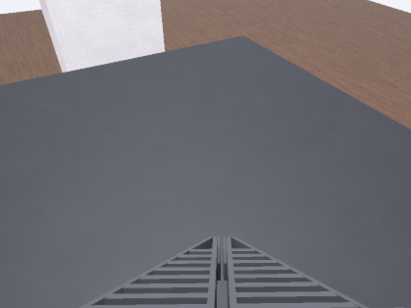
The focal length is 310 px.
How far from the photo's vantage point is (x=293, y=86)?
0.534 meters

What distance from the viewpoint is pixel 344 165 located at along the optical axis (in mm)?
380

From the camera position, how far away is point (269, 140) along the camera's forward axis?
42.1cm

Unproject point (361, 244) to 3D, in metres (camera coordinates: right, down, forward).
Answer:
(0.155, 0.090, 0.296)

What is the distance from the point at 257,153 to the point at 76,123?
26.1 centimetres

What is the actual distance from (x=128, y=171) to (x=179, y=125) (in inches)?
4.34

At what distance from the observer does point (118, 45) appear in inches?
50.64

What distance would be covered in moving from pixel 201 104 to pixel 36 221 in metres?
0.275

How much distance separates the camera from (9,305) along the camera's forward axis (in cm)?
26.3

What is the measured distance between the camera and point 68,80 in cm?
54.8

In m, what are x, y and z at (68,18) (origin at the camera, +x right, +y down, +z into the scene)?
(-0.495, -0.489, 1.142)

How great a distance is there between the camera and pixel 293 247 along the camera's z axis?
0.295 meters

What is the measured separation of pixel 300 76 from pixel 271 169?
0.869 ft

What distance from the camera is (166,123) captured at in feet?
1.481

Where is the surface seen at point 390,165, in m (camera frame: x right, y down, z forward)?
(0.238, 0.015, 0.381)

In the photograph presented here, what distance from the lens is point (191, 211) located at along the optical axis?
330 millimetres

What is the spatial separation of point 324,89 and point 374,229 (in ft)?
0.957
